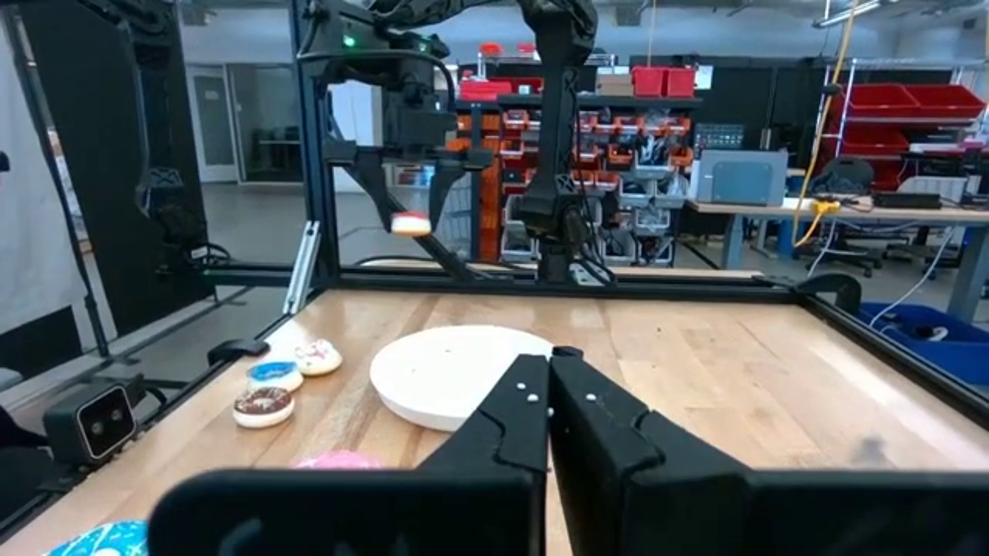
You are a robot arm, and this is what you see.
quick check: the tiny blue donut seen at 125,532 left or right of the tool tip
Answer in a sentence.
For the tiny blue donut seen at 125,532, it's left.
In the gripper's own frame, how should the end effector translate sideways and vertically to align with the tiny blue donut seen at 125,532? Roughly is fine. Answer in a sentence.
The alignment correction needed for the tiny blue donut seen at 125,532 in gripper coordinates is 220 millimeters left and 173 millimeters down.
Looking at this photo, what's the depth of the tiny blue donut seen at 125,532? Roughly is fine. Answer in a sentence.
It's roughly 277 millimeters from the lens.
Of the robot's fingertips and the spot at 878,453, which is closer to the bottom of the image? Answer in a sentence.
The spot at 878,453 is nearer the bottom of the image than the robot's fingertips.
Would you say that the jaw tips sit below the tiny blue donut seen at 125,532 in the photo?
No.
